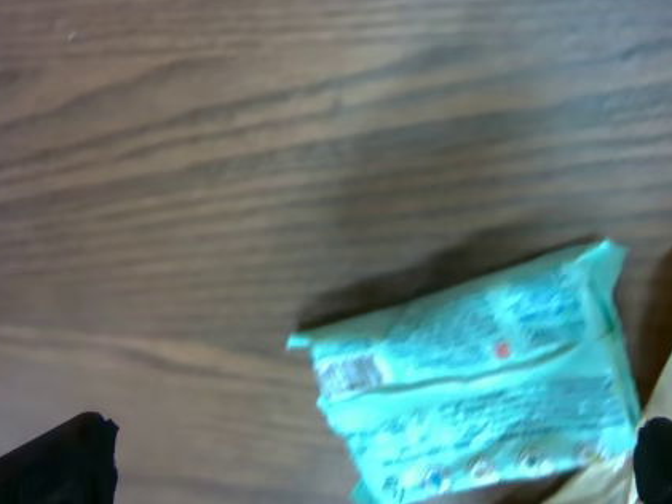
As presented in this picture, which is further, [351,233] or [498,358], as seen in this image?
[351,233]

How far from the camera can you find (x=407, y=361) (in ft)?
0.608

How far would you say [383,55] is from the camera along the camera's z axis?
184mm

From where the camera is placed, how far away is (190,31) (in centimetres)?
20.2

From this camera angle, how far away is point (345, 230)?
8.02 inches

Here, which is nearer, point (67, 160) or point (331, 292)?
point (331, 292)

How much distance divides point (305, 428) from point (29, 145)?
17.2 centimetres

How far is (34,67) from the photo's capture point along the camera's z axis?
0.742ft

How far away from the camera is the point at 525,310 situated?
6.52 inches

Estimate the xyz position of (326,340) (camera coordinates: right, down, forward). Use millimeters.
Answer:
(-3, 33, 195)

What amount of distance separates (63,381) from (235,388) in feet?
0.302

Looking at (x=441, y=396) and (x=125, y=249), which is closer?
(x=441, y=396)

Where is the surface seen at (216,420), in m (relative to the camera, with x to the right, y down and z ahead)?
(-0.054, 0.078, 0.245)

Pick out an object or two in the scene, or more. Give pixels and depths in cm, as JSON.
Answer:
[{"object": "teal packet", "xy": [473, 377], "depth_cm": 17.8}]

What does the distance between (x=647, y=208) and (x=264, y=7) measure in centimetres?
15.5

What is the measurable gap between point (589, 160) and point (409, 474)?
0.438 ft

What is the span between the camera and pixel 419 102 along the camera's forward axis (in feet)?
0.604

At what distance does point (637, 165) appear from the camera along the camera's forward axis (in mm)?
167
